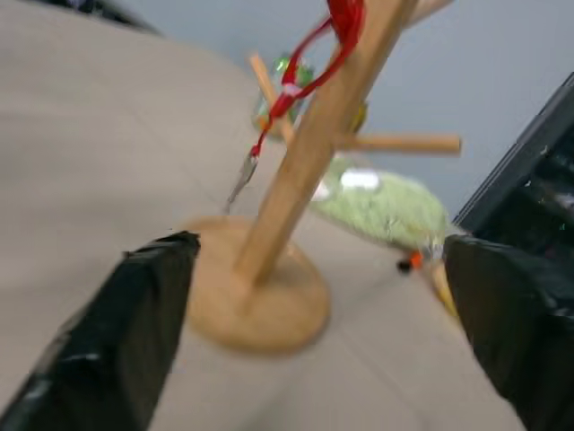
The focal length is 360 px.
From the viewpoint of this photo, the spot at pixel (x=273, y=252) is 24cm away.
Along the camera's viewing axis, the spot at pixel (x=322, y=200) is 44cm out.
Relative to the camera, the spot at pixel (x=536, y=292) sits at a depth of 6cm.
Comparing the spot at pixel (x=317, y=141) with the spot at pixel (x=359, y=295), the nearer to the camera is the spot at pixel (x=317, y=141).
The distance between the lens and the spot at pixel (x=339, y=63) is 17cm.
